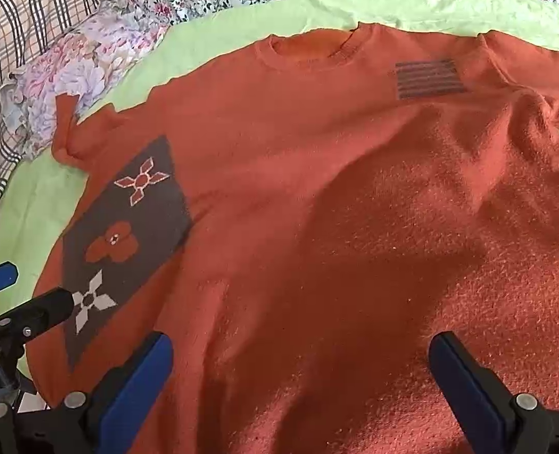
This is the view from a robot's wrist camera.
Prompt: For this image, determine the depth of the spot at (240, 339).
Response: 17.1 cm.

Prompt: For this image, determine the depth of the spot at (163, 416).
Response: 15.4 cm.

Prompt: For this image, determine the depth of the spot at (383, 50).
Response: 34.2 cm.

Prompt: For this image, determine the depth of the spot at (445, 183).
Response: 18.2 cm.

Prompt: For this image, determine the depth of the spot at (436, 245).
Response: 15.4 cm.

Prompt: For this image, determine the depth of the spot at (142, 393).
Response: 8.1 cm.

